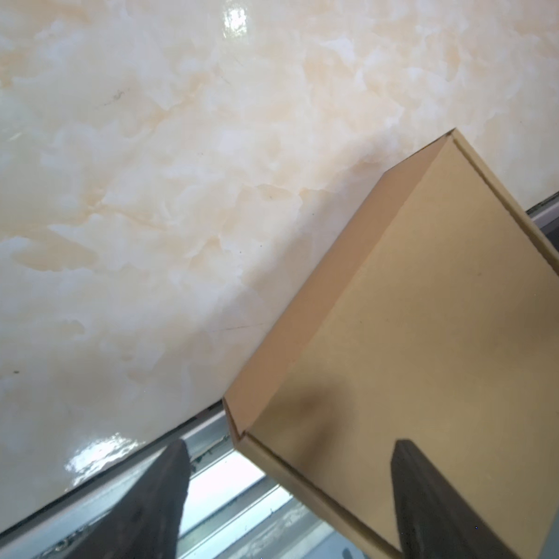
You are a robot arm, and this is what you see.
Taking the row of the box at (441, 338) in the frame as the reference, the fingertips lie below it.
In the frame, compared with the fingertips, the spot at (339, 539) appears lower.
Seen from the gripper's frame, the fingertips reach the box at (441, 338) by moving 6.4 centimeters right, 0.6 centimeters up and 4.6 centimeters forward.
